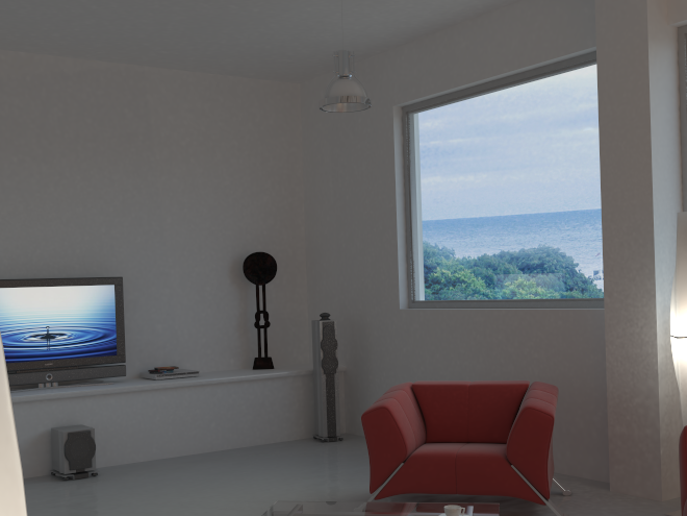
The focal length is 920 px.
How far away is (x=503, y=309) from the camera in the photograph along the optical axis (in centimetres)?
717

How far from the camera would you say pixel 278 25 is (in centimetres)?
740

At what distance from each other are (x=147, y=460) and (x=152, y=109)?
3185 mm

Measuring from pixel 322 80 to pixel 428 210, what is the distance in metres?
1.97

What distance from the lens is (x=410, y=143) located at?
326 inches

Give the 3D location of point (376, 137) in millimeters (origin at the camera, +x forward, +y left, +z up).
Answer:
(8471, -297, 1096)

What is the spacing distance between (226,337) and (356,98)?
3.22 metres

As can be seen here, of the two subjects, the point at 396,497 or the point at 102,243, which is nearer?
the point at 396,497

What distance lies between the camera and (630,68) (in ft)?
19.6

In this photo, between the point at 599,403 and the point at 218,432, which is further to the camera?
the point at 218,432

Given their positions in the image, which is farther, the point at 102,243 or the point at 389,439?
the point at 102,243

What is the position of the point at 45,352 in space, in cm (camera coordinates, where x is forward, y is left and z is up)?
(761, 249, -79)

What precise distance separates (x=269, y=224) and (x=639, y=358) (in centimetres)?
433

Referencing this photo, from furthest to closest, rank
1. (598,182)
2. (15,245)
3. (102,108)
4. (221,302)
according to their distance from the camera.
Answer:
(221,302)
(102,108)
(15,245)
(598,182)

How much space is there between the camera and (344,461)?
293 inches

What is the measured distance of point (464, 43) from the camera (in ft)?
24.6

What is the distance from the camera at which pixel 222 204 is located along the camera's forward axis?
29.3 feet

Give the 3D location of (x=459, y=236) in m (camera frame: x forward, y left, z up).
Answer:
(7.76, -0.97, 0.18)

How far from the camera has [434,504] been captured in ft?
15.3

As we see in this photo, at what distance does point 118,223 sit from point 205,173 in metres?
1.02

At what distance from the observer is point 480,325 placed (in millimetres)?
7377

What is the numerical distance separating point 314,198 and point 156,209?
5.40 ft

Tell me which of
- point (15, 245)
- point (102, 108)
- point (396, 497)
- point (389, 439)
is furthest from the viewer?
point (102, 108)
